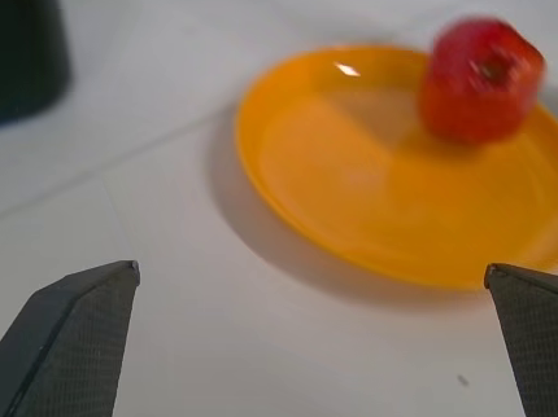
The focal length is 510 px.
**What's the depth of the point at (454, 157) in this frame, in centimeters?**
30.5 cm

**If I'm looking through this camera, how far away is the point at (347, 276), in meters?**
0.241 m

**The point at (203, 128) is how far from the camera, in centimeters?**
30.9 cm

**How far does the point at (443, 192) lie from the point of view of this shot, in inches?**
11.2 in

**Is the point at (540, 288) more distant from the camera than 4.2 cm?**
Yes

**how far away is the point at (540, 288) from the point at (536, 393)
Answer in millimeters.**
18 mm

